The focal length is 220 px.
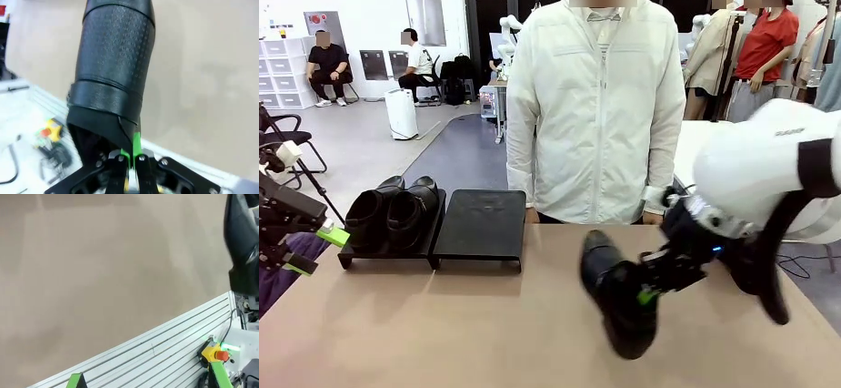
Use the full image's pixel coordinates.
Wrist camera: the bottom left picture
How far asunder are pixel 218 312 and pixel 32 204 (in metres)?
0.80

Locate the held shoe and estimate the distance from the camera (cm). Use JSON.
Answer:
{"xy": [245, 237], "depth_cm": 43.6}

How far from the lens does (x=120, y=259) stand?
445 mm

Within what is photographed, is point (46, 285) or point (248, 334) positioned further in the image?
point (248, 334)

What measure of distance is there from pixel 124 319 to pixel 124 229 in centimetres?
18.1

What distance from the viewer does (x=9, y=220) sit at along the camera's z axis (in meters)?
0.32

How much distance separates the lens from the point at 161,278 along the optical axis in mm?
507

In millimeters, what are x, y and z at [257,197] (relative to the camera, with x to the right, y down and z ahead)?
(486, -374, 717)

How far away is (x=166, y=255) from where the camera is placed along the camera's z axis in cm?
52.0

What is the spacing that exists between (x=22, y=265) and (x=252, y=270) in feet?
1.51

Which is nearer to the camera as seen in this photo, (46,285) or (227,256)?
(46,285)

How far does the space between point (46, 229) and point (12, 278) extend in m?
0.10

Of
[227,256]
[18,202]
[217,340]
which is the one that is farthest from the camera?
[217,340]

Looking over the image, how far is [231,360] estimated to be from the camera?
2.787ft

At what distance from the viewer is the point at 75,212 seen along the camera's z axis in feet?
1.28

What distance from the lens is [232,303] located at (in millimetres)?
951

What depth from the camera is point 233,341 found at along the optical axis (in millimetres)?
828

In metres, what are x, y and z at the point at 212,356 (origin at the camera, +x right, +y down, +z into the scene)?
(0.303, 0.238, 0.754)
